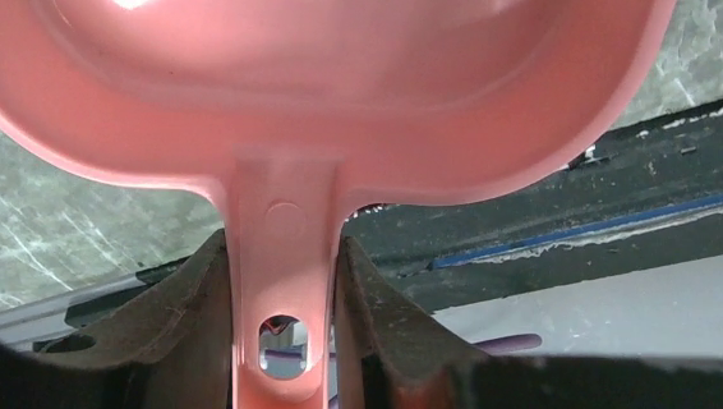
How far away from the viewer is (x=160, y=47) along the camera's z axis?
12.9cm

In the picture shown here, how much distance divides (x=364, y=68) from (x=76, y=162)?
69mm

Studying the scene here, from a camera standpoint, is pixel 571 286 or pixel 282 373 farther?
pixel 571 286

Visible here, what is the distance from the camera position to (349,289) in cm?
10.2

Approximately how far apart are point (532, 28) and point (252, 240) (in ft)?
0.26

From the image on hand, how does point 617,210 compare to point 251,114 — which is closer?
point 251,114

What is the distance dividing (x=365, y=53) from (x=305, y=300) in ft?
0.20

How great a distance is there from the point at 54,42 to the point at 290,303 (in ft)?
0.28

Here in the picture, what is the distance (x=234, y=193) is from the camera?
0.12 m

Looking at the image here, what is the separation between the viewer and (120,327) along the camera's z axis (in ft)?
0.26

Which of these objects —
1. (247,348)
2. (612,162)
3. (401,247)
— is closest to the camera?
(247,348)

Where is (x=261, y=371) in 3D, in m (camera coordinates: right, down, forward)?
(-0.027, 0.044, 0.146)

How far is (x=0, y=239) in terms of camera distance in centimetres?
27.8

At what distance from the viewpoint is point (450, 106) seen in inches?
5.28

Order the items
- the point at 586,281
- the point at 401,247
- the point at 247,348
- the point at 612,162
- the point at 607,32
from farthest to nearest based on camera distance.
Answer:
the point at 586,281 → the point at 401,247 → the point at 612,162 → the point at 247,348 → the point at 607,32

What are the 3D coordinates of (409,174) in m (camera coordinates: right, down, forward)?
(0.010, -0.007, 0.120)

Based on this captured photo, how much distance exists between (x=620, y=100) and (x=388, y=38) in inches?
2.04

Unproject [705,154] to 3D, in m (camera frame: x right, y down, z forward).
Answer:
(0.132, -0.020, 0.223)

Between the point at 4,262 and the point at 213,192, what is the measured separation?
0.26 meters

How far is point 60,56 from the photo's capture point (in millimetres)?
122

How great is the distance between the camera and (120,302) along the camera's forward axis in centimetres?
33.3

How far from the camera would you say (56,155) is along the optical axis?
11.0 centimetres

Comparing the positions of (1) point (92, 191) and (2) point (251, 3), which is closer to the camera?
(2) point (251, 3)
